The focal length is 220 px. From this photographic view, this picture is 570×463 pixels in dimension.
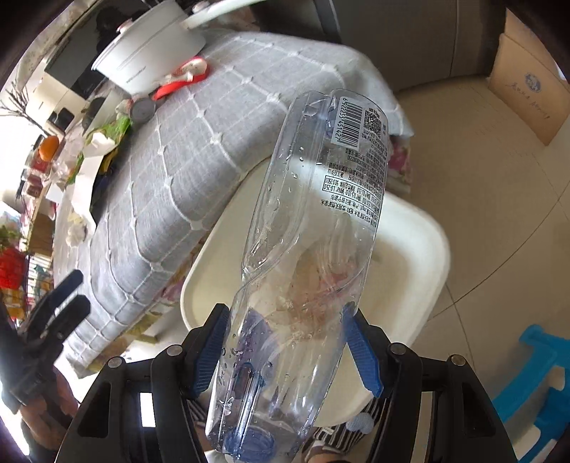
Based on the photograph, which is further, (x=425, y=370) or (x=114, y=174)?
(x=114, y=174)

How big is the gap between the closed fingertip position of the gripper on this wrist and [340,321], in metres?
0.053

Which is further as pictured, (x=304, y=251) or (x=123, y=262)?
(x=123, y=262)

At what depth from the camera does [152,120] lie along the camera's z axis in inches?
10.86

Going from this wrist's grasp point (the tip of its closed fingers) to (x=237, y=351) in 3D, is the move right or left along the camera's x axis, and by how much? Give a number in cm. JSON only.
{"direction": "left", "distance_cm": 2.0}

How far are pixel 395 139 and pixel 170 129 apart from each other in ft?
0.988

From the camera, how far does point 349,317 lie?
8.3 cm

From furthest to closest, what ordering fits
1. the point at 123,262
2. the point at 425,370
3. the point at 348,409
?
the point at 123,262
the point at 348,409
the point at 425,370

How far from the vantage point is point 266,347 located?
0.246ft

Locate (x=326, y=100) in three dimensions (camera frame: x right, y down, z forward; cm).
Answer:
(2.1, -7.7, 9.3)

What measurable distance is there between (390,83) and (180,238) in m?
0.590

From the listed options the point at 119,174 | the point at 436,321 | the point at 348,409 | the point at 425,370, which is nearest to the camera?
the point at 425,370

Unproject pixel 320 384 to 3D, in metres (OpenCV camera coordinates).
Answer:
(0.014, 0.055, 0.078)

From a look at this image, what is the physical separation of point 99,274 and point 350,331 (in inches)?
12.60

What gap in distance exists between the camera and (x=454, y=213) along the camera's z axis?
37.5 centimetres

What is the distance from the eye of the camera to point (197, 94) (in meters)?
0.239

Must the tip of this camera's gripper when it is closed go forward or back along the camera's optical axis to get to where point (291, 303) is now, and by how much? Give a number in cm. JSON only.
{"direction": "back", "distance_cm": 5.2}

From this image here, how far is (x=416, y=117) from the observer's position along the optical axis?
44.1cm

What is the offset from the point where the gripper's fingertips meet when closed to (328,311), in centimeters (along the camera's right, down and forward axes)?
(1.5, -1.4, -5.0)

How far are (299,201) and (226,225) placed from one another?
0.528 ft

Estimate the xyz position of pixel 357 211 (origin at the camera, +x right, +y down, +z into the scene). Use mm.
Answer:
(27, -15, 81)

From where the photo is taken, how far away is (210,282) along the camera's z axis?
0.803ft

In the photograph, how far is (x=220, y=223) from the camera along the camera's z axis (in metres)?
0.223

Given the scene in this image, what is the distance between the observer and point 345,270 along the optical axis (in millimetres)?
80

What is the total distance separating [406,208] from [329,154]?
12.2 centimetres

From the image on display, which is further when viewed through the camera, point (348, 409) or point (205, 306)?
point (205, 306)

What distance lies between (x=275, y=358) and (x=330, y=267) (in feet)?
0.128
